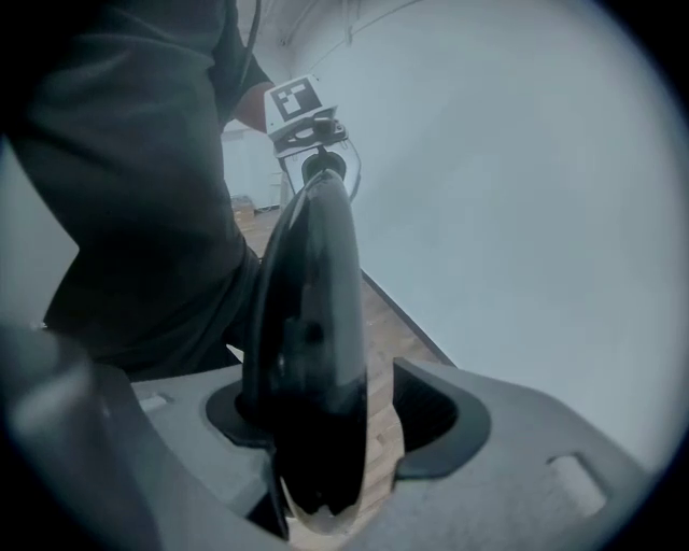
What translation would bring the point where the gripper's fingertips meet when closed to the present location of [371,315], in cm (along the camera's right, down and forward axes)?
(20.3, 25.7, 111.3)

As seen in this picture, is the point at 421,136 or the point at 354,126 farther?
the point at 354,126

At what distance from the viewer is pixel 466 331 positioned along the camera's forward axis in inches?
30.28

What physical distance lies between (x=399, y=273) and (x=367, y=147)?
95.7 cm

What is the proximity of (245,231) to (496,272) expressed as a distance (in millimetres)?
2950

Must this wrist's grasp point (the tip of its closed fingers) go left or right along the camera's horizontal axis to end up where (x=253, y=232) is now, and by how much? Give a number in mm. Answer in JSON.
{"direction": "left", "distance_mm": 1435}

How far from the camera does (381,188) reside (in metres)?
1.035

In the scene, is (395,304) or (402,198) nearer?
(402,198)

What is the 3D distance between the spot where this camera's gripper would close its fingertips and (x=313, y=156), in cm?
24.2

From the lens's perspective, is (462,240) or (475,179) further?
(462,240)

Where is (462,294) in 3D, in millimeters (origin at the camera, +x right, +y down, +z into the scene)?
(616, 100, 755)

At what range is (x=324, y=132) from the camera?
0.580 ft

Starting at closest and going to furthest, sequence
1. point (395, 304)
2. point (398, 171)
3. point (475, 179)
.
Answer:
point (475, 179), point (398, 171), point (395, 304)

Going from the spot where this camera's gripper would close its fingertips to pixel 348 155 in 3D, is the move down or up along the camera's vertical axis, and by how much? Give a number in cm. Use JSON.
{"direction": "up", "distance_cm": 21.6}

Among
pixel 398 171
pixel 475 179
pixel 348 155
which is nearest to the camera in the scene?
pixel 348 155

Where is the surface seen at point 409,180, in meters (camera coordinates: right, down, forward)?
(0.368, -0.556, 0.833)

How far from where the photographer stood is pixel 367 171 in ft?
3.573

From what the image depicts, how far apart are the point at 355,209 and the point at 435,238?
76.3cm

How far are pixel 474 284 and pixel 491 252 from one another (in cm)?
18.6

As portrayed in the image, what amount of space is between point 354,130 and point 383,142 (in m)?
0.368

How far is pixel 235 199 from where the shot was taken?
2.481m

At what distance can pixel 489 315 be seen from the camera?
0.631 metres

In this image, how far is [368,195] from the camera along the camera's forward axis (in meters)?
1.161

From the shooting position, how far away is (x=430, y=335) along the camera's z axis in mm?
1019

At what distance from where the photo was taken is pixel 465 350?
789mm

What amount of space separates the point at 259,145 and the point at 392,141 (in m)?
2.562

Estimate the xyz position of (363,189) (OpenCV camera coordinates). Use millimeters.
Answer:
(134, -677, 1192)
